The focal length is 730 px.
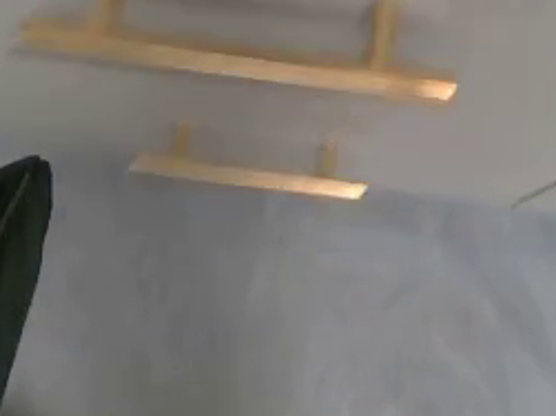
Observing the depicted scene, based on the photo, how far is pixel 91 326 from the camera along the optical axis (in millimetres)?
628

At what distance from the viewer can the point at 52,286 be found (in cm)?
63.4

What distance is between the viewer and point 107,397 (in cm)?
61.7

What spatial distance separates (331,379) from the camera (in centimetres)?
62.6

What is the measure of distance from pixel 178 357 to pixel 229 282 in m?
0.08

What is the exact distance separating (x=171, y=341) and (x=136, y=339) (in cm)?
3.1

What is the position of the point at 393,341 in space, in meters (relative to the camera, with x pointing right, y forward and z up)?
(0.099, 0.632, -0.117)

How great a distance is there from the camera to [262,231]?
0.64 meters

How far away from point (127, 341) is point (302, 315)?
15.3cm

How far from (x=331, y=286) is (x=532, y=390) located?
0.644 ft

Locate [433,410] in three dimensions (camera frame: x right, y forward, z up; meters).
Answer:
(0.132, 0.625, -0.175)

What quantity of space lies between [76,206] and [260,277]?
17.7 centimetres

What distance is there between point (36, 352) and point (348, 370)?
0.27 m

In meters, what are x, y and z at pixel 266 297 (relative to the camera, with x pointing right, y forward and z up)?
(-0.011, 0.636, -0.079)

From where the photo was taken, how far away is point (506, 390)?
62.9cm

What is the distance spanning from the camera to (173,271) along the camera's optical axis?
0.64m

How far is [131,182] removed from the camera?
0.65 metres

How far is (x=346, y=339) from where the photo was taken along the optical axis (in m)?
0.63
